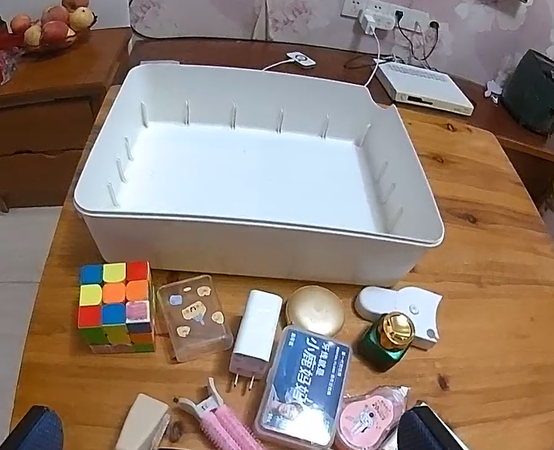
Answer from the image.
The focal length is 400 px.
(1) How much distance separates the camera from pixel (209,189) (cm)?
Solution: 43
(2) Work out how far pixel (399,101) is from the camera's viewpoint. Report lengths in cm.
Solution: 121
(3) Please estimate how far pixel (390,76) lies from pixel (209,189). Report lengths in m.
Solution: 1.06
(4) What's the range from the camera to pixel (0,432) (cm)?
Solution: 73
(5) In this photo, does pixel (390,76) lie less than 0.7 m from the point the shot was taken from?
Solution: no
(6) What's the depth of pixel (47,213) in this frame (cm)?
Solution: 118
